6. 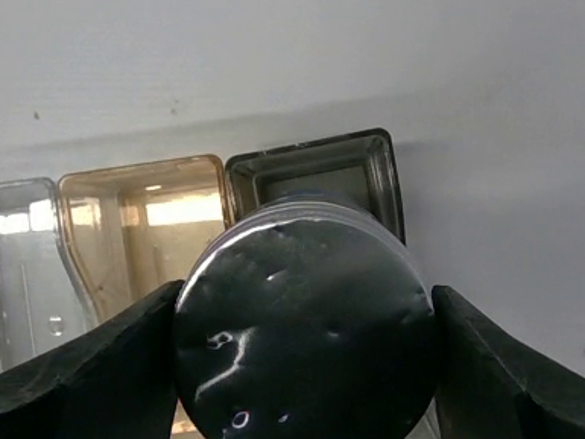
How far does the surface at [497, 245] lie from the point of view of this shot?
about 34.0 centimetres
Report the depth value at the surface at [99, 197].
about 29.1 centimetres
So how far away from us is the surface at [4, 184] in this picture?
about 35.6 centimetres
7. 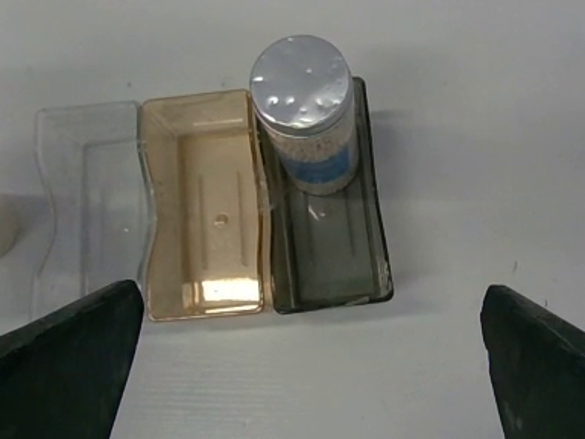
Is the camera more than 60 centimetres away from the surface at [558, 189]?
no
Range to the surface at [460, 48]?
about 48.3 centimetres
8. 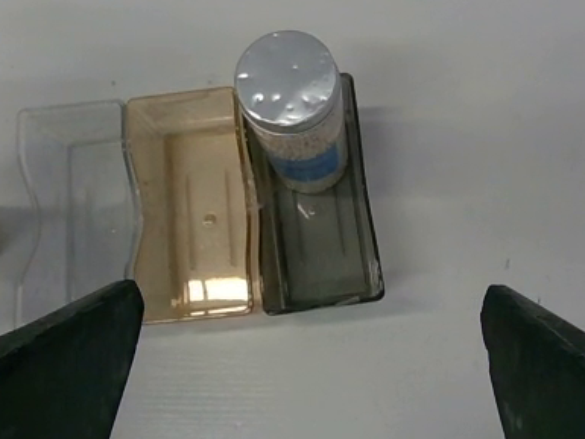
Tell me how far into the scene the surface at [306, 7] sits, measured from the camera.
about 49.7 centimetres
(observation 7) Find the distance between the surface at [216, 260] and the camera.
about 47.3 centimetres
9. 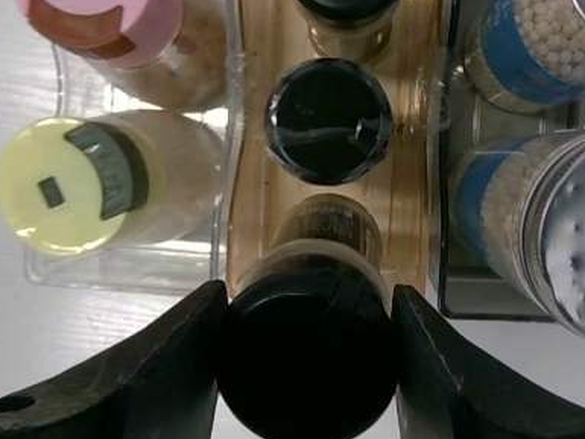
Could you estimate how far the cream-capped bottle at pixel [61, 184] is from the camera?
about 19.6 centimetres
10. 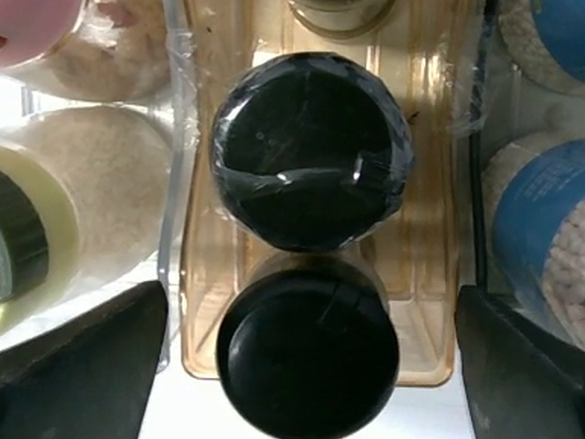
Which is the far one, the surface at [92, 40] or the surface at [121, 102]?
the surface at [121, 102]
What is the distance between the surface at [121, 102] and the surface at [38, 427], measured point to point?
about 14.9 centimetres
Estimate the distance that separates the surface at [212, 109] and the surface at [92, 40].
about 4.2 centimetres
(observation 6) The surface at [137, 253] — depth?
about 35.2 centimetres
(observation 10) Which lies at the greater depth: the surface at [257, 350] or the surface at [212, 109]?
the surface at [212, 109]
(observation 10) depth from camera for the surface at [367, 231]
about 12.2 centimetres
